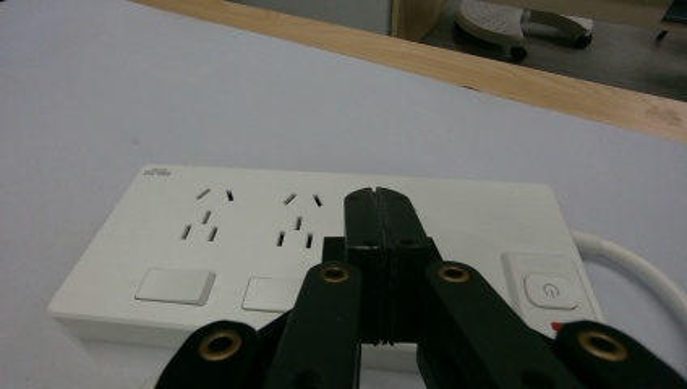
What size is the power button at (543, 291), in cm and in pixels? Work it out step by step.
Actual size ≈ 1.8 cm
Edge pixels: (527, 291), (574, 291)
Size in the image = 574 − 527 = 47 px
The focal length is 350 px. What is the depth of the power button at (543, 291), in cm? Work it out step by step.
Distance from the camera = focal length × actual size ÷ size in the image = 350 × 1.8 ÷ 47 = 13.4 cm
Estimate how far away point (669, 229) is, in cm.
18.1
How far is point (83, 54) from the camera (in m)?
0.34
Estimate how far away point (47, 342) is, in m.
0.15
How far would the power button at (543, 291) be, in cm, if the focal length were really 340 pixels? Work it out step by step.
Distance from the camera = focal length × actual size ÷ size in the image = 340 × 1.8 ÷ 47 = 13.0 cm
